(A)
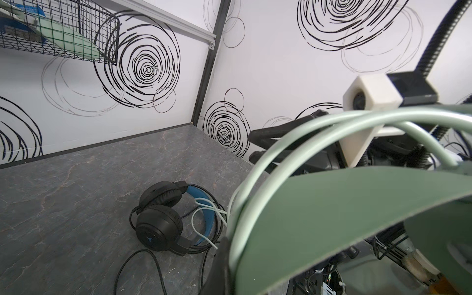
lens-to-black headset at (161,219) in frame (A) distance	344 millimetres
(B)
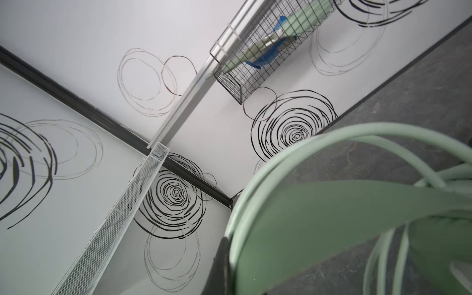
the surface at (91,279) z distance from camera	301 millimetres
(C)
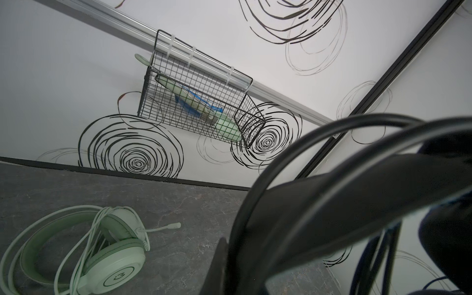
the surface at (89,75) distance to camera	414 millimetres
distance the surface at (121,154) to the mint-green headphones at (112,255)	337 millimetres
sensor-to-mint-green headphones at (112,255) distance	310 millimetres
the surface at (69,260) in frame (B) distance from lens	364 millimetres
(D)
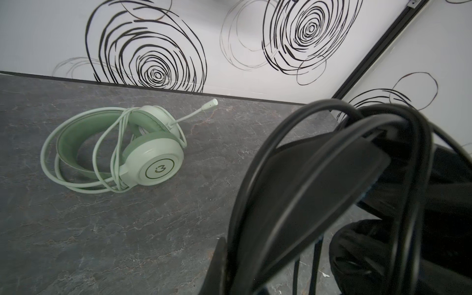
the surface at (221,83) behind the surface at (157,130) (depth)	287 millimetres
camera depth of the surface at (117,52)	447 millimetres
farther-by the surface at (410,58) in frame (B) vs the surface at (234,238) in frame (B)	404 millimetres
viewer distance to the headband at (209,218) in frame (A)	471 millimetres
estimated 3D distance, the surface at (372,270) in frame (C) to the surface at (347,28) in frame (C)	625 millimetres
